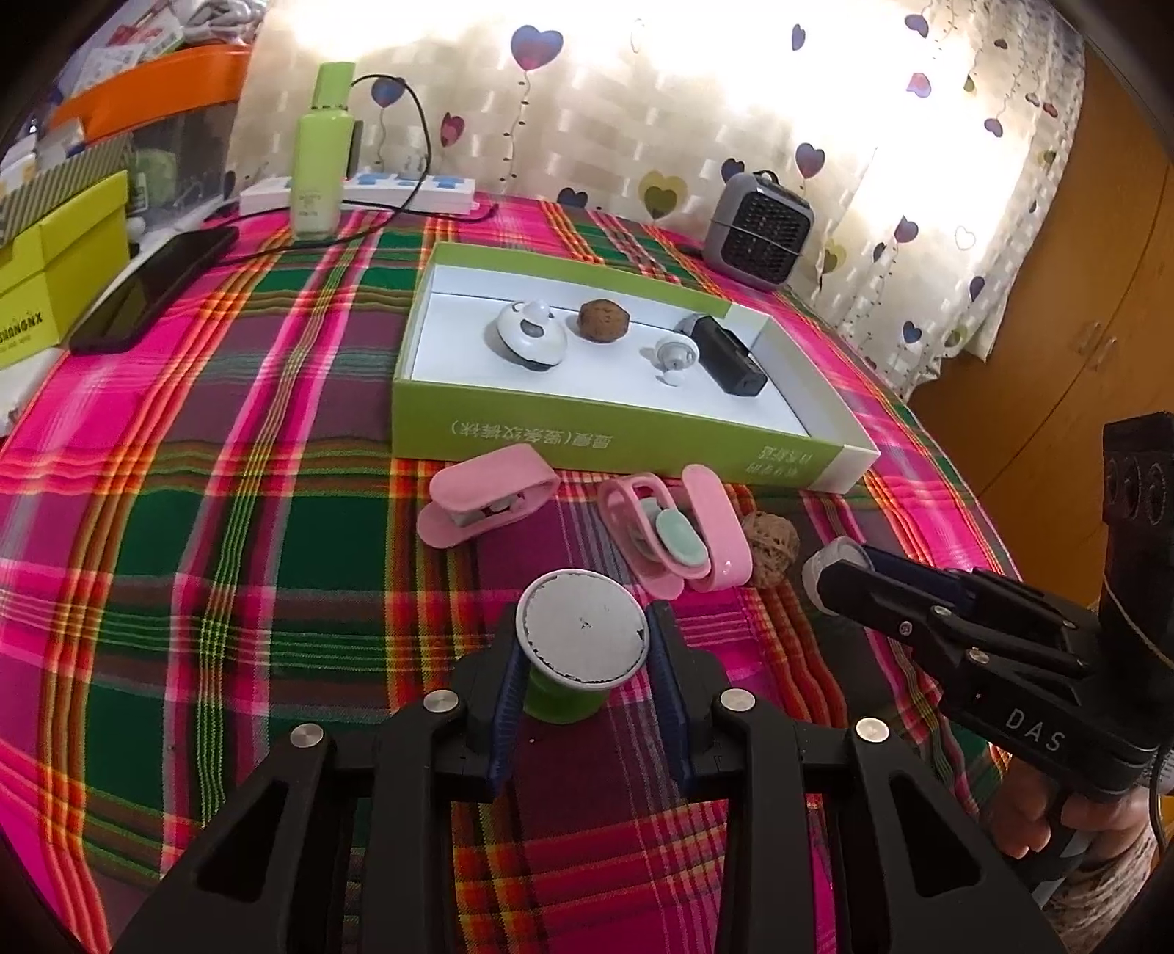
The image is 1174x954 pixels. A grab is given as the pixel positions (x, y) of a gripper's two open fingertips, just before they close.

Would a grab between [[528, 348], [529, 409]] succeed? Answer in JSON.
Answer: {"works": false, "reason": "finger_hits_object"}

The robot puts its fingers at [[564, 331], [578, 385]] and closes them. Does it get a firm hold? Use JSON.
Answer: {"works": false, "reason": "slips"}

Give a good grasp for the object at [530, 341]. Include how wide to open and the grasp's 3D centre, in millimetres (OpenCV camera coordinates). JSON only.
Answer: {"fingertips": [[449, 329], [607, 360]], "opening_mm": 85, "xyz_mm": [-29, -81, 223]}

